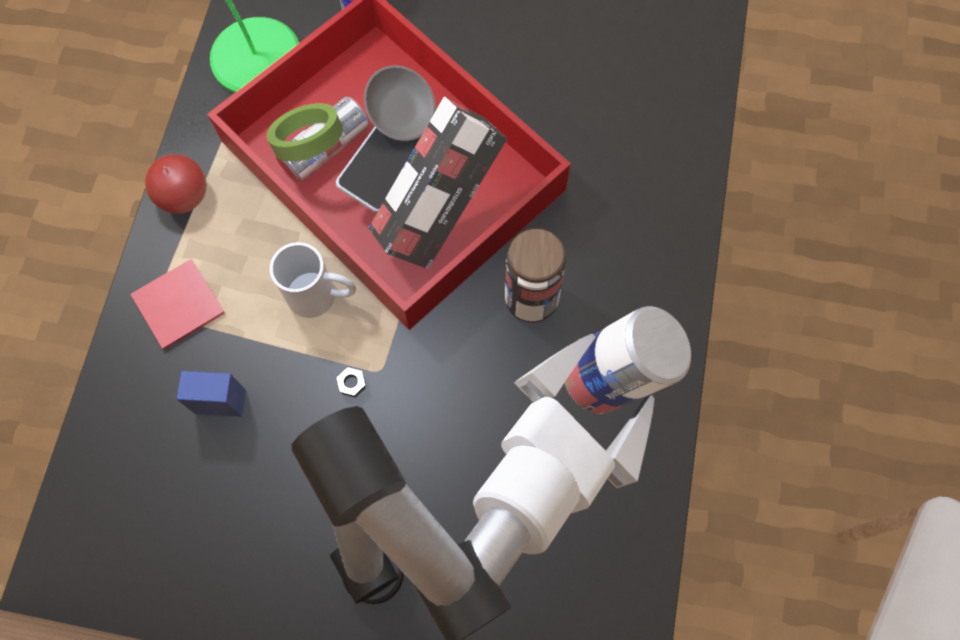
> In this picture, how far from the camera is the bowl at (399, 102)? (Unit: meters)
1.29
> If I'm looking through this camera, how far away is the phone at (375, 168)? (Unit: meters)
1.25
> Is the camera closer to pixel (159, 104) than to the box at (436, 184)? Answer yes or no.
No
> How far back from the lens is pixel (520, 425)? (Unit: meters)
0.79
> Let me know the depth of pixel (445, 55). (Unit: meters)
1.29
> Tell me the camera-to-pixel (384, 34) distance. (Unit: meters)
1.39
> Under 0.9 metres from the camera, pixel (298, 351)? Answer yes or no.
No
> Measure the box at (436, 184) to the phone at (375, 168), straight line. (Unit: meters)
0.14
